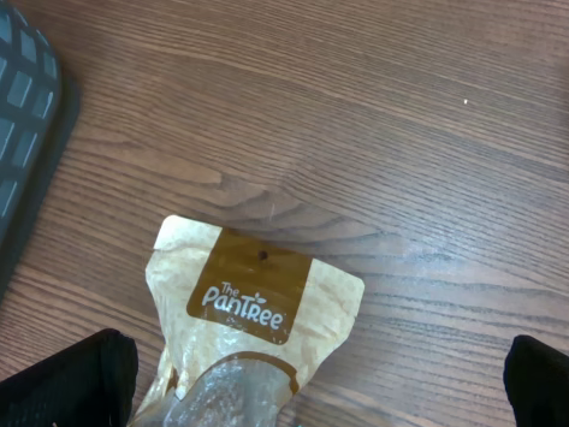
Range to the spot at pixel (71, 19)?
13.8 in
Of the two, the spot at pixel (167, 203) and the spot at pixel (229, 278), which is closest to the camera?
The spot at pixel (229, 278)
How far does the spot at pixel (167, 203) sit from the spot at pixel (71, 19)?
7.3 in
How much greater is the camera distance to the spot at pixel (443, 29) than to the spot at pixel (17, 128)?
1.6 in
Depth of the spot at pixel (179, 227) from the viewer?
11.4 in
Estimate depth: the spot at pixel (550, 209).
11.0 in
